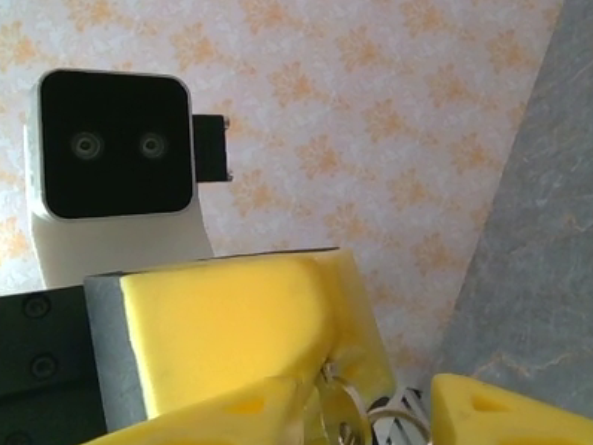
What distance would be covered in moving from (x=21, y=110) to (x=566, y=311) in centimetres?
61.2

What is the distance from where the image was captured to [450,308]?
2.527 ft

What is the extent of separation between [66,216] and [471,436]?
128mm

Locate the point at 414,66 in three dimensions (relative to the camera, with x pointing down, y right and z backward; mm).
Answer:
(-198, 150, -715)

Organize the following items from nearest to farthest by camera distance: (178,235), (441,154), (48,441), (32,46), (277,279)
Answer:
1. (277,279)
2. (48,441)
3. (178,235)
4. (32,46)
5. (441,154)

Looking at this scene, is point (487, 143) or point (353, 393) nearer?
point (353, 393)

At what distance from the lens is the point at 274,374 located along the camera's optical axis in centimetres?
9.4

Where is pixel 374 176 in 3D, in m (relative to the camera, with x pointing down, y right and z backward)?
(-0.059, 0.100, -0.732)

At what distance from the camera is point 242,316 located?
0.10 meters

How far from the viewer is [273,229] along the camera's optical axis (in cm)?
73.2

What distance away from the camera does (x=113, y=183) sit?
0.558ft

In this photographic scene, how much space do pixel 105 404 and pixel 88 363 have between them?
19mm

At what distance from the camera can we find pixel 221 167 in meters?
0.20

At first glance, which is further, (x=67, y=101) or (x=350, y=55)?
(x=350, y=55)

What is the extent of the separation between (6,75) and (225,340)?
680 mm

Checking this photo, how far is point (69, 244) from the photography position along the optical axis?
17.1 cm

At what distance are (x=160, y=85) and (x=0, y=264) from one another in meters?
0.61

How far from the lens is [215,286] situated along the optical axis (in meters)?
0.10

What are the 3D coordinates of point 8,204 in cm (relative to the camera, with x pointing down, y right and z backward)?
(-2.2, -32.4, -69.8)

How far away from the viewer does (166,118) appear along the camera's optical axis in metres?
0.18

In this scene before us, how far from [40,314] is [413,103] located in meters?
0.63

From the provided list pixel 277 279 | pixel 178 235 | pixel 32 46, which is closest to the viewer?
pixel 277 279

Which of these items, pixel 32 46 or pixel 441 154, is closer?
pixel 32 46
